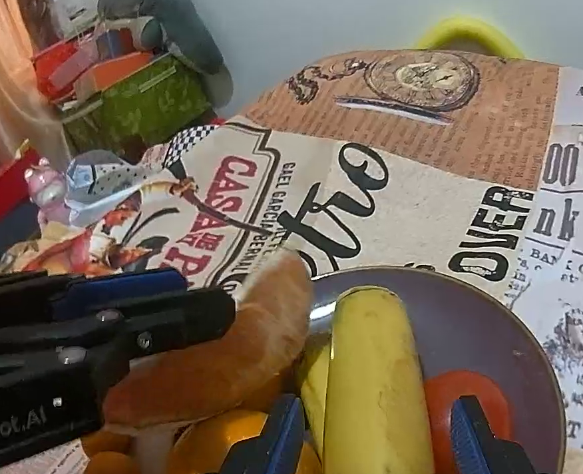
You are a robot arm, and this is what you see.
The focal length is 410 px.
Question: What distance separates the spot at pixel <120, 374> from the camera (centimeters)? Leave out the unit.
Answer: 9.9

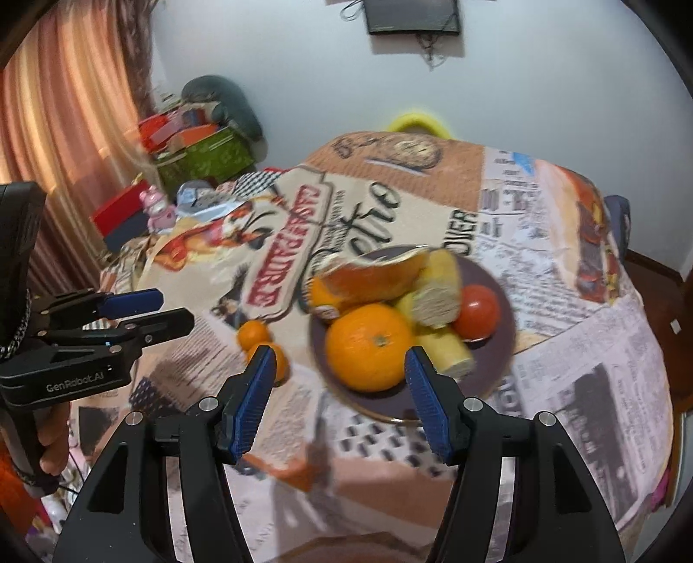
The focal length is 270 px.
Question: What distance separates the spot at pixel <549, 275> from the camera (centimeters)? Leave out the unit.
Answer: 27.1

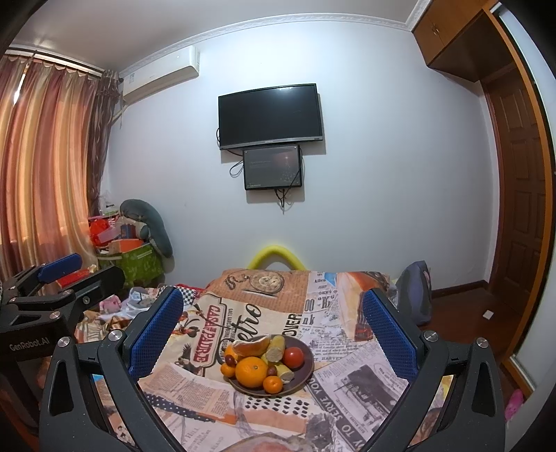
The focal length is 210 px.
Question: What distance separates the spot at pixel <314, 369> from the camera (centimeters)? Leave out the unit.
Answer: 38.7

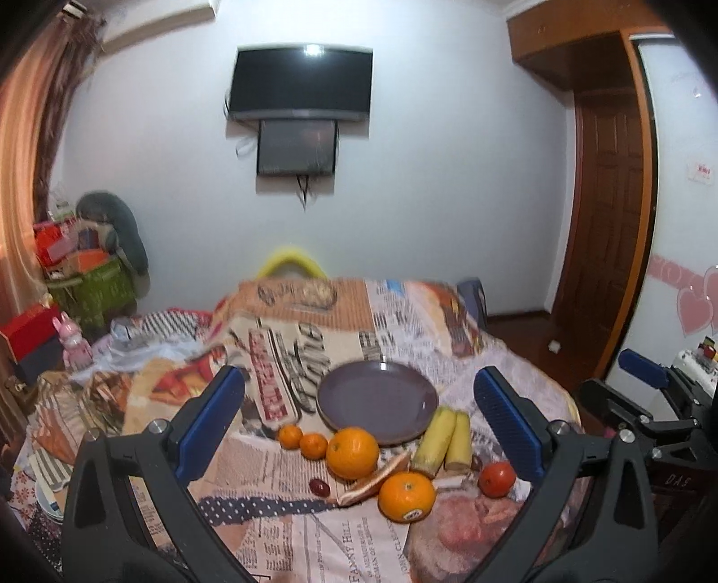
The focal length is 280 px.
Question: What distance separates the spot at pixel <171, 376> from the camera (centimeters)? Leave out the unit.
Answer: 35.3

